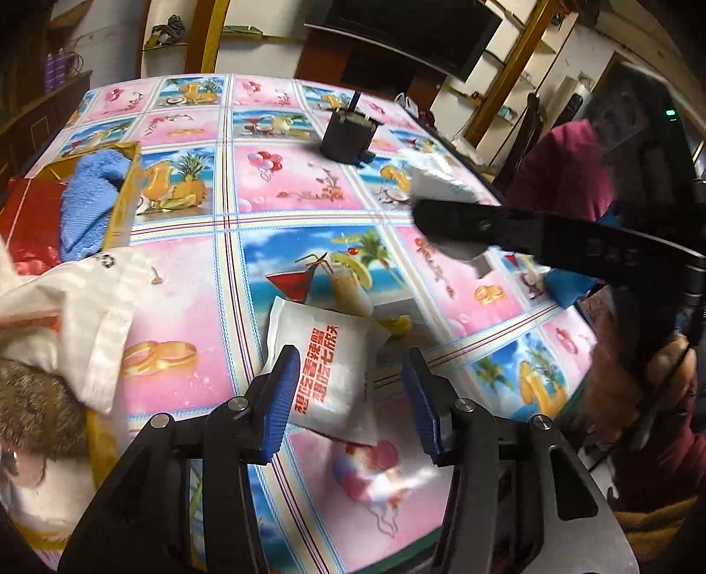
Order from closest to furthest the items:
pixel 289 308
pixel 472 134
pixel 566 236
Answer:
pixel 566 236, pixel 289 308, pixel 472 134

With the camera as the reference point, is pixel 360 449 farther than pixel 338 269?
No

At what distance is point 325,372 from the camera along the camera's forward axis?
154 millimetres

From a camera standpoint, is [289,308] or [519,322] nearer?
[289,308]

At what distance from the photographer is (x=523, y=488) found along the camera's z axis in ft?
0.156

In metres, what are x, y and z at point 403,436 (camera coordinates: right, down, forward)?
(0.032, 0.087, 0.143)

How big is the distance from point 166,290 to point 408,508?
0.649 ft

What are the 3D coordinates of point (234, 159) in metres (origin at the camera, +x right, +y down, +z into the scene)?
(-0.124, -0.139, 0.250)

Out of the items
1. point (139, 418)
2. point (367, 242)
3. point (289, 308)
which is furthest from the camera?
point (367, 242)

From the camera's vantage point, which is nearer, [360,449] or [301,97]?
[360,449]

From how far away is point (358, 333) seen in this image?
0.583 ft

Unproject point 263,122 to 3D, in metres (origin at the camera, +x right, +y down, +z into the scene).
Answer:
(-0.125, -0.241, 0.327)

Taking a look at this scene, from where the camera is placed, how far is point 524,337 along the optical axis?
0.765ft

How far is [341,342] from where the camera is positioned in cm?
16.9

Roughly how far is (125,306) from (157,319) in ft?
0.206

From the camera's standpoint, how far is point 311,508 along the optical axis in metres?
0.103

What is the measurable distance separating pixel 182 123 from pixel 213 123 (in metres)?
0.049

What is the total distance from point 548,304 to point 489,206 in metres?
0.281

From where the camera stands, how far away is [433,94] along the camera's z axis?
157.6 cm

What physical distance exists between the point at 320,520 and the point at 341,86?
1861mm

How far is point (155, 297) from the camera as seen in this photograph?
142mm

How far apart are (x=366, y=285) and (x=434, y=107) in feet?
7.034

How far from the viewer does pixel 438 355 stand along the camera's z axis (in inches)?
7.37
